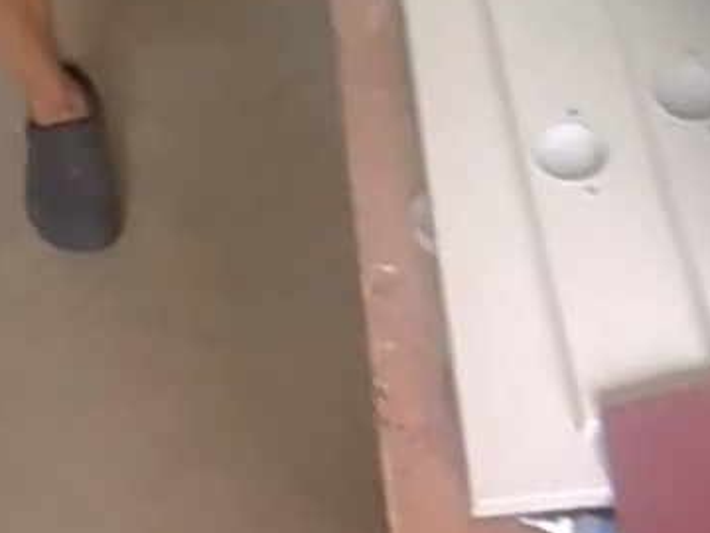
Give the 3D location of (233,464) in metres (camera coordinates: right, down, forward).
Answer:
(-0.139, 0.228, 1.428)

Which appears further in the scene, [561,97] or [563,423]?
[561,97]

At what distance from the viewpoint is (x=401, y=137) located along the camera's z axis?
2.191ft

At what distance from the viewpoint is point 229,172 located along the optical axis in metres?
1.575

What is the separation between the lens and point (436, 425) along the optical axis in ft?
1.925

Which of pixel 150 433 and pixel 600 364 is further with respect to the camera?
pixel 150 433

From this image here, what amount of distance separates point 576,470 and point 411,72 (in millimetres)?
252

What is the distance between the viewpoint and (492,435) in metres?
0.547

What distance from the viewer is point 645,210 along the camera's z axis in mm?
580

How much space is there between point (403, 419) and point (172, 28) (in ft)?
3.897

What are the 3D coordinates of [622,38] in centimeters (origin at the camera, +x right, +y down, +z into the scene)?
(13.3, -11.3, 62.7)

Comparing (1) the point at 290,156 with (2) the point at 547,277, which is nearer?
(2) the point at 547,277

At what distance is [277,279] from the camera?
1514mm

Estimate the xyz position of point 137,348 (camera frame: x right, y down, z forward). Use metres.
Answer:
(-0.265, 0.100, 1.527)

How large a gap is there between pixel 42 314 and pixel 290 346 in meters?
0.323

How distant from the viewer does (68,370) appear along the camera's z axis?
60.36 inches

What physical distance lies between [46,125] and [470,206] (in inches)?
41.30

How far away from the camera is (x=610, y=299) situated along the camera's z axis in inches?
21.92

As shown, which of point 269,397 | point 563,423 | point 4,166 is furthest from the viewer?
point 4,166

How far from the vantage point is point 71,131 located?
61.92 inches

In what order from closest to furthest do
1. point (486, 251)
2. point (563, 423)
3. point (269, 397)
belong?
point (563, 423), point (486, 251), point (269, 397)

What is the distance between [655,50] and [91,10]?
4.034 ft

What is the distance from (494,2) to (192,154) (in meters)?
0.965
